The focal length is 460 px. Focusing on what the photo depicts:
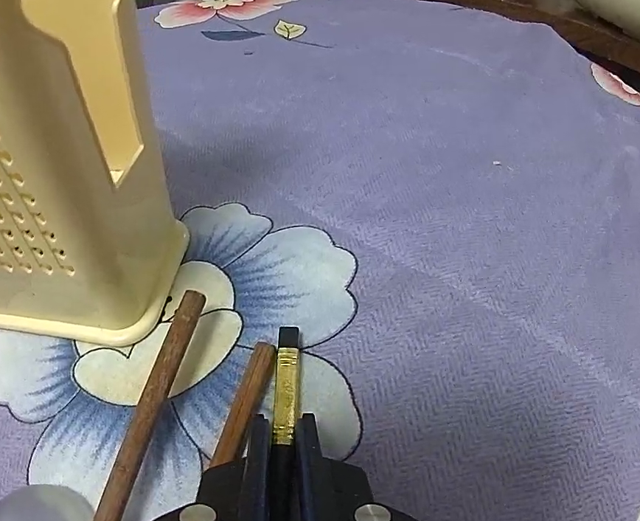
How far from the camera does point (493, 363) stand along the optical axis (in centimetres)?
13.7

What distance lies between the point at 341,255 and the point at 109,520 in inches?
4.74

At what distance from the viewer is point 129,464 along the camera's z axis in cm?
10.4

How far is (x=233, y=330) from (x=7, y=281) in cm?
8.2

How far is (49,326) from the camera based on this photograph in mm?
145

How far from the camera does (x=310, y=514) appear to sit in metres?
0.074

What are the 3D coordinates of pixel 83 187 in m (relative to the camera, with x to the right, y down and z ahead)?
(-0.061, -0.020, 0.106)

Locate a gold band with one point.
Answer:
(287,381)

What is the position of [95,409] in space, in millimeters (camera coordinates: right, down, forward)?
(-72, 47, 128)

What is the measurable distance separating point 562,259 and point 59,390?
7.77 inches

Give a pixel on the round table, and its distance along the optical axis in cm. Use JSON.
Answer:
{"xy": [501, 218], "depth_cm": 18.4}

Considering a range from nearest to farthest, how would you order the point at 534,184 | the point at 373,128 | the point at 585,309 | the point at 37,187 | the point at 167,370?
the point at 37,187
the point at 167,370
the point at 585,309
the point at 534,184
the point at 373,128

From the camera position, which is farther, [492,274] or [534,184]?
[534,184]

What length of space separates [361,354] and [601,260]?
4.53 inches

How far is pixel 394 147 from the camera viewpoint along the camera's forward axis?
22.2cm

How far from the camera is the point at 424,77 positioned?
0.285 m

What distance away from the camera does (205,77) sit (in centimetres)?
29.5

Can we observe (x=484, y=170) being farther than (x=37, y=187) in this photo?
Yes

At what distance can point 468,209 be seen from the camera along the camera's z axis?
0.188 meters
